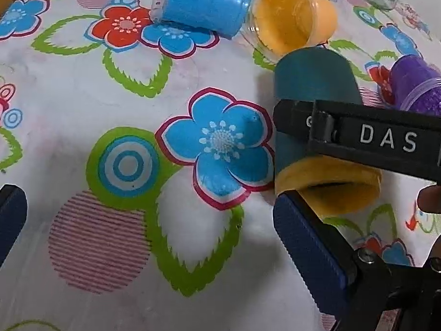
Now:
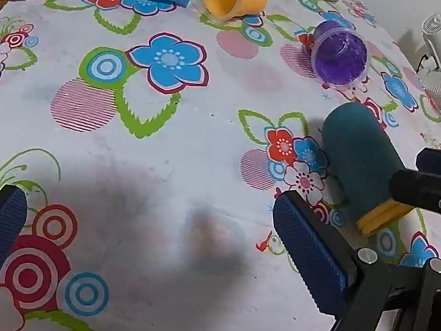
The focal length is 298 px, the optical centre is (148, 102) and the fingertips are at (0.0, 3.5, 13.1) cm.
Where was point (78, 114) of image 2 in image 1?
[90, 261]
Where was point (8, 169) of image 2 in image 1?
out of view
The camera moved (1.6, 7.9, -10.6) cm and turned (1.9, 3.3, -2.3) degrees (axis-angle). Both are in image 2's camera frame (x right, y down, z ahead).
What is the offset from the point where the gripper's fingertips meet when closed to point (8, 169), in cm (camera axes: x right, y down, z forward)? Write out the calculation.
In image 1: out of view, so can't triangulate
Depth ≈ 19.9 cm
Right of the camera ≈ -10.3 cm
Down from the camera ≈ 4.9 cm
From the fingertips = (right, down, depth) - fingertips = (-10.3, 4.9, 19.9) - (0.0, 3.5, 13.1) = (-10.3, 1.4, 6.8) cm
Would closing now pinch that exact spot? no
